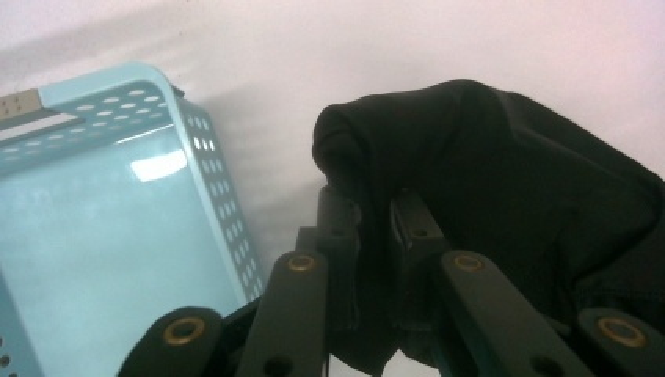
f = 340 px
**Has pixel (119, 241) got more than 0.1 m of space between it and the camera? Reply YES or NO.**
YES.

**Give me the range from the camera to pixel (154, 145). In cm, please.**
25.6

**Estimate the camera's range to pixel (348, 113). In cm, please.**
11.2

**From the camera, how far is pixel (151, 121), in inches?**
9.5

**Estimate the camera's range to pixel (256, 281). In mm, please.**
247

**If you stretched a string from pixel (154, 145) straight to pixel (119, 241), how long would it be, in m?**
0.079

